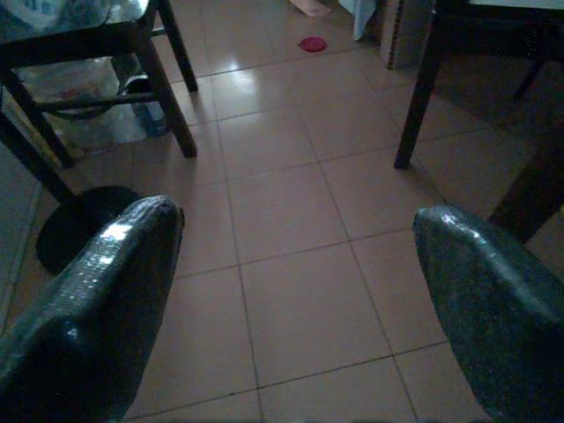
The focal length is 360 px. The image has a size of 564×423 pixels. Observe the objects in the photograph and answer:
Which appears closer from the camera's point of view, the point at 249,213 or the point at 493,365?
the point at 493,365

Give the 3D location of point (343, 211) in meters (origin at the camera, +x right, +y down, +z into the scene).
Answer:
(0.161, 0.011, 0.958)

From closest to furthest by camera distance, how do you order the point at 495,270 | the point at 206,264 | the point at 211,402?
the point at 495,270 → the point at 211,402 → the point at 206,264

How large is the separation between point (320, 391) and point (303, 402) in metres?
0.039

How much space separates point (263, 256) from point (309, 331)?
0.219 meters

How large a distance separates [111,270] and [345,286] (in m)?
0.821

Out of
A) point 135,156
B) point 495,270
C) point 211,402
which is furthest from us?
point 135,156

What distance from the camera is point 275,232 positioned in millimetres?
943

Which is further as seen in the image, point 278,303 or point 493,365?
point 278,303

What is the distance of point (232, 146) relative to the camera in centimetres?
114.3

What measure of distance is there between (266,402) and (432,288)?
2.420 ft

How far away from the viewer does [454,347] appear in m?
0.083

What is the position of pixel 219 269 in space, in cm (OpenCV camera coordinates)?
(-15.8, 15.6, 89.9)

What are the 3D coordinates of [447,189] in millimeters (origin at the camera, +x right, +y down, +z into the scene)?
(443, -48, 963)

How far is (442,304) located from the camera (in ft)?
0.282

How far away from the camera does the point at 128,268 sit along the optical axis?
6.7cm

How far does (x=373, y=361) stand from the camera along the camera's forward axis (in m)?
0.748

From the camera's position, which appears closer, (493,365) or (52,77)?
(493,365)

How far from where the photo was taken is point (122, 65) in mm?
1146

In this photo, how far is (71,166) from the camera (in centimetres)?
114.9

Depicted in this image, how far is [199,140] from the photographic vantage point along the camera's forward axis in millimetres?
1176

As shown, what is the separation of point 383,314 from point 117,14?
2.941 feet

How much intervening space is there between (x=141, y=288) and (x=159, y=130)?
119.9 centimetres
